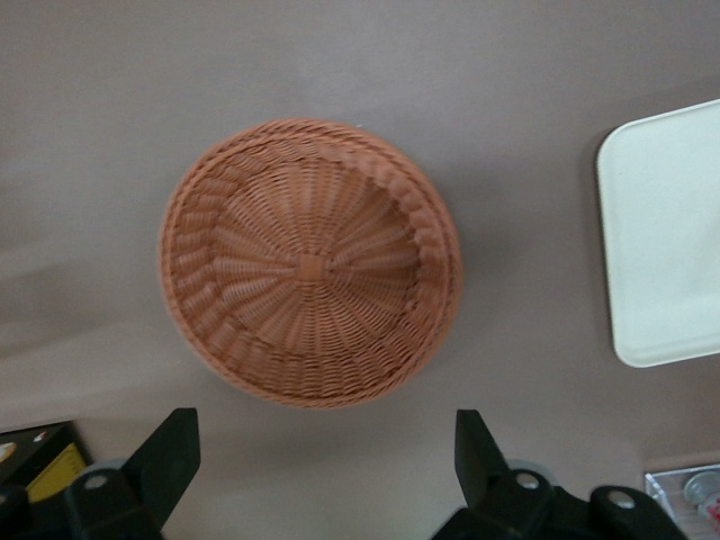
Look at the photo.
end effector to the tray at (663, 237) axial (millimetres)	290
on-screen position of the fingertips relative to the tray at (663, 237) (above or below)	below
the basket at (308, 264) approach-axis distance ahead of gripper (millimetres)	303
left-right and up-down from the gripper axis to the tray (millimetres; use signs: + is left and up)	(-321, 44)
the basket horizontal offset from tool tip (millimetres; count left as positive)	43
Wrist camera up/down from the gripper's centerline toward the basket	up
